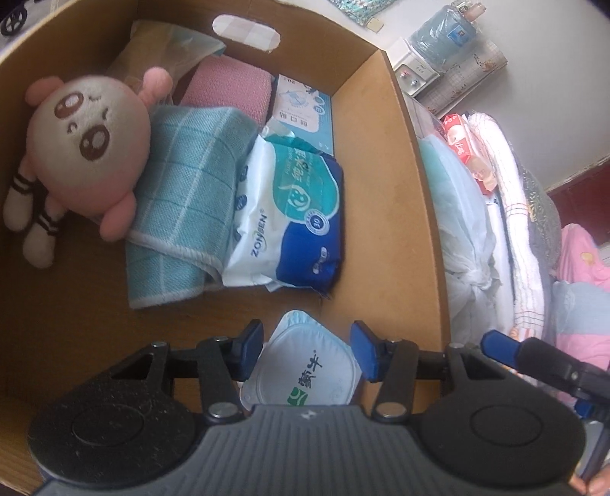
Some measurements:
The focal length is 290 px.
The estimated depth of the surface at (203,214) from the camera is 6.6 inches.
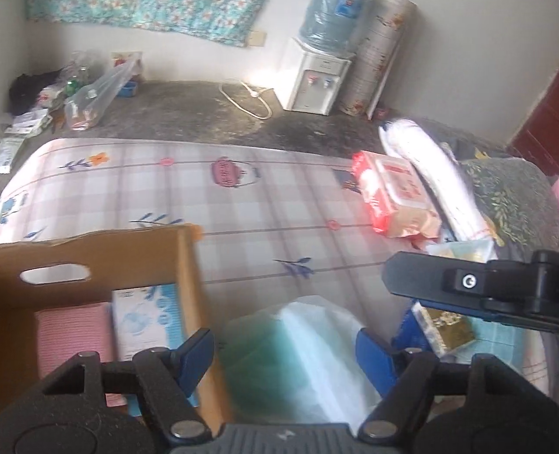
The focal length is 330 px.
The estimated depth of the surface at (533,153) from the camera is 84.9 inches.
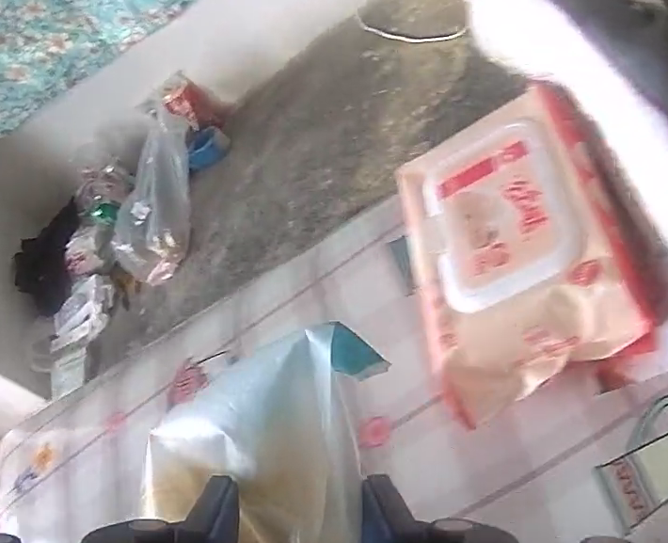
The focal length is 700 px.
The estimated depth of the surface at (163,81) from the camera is 70.0 inches.
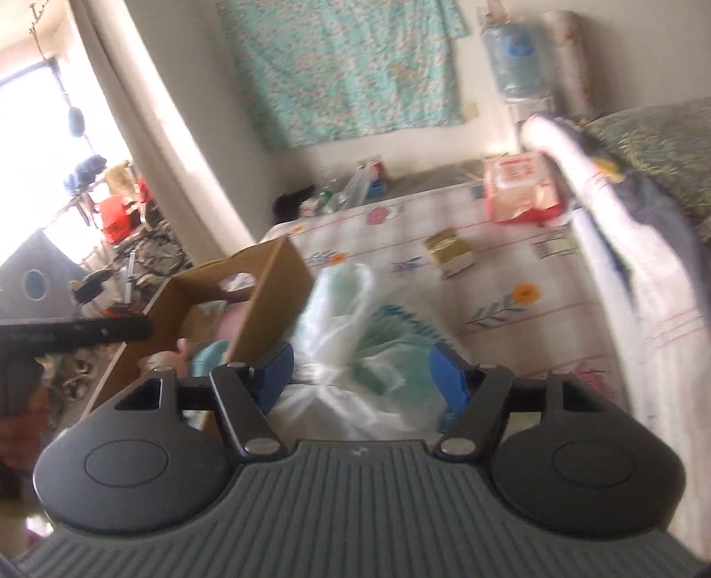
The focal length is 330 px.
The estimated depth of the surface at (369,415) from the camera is 9.6 inches.
